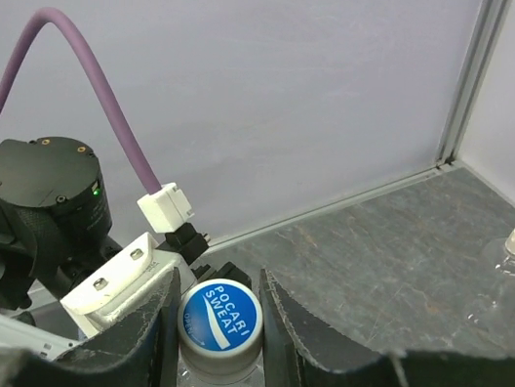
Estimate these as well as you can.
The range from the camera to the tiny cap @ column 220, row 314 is 11 cm.
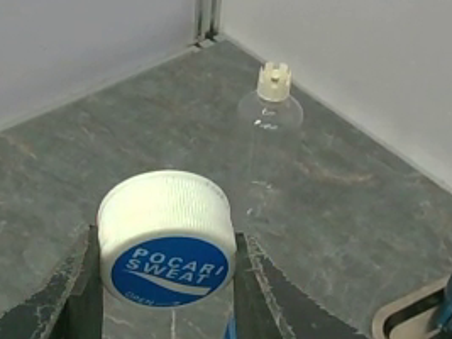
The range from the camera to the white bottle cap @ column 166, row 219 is 13 cm.
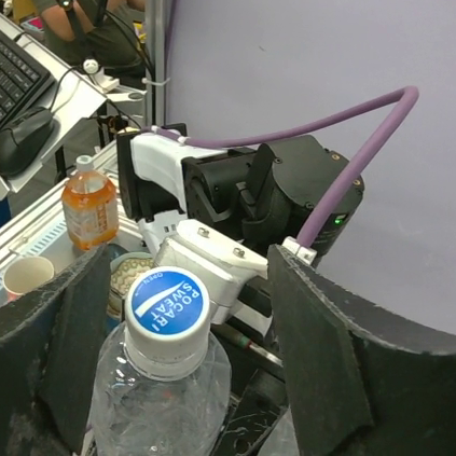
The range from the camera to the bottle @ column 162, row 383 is 16 cm.
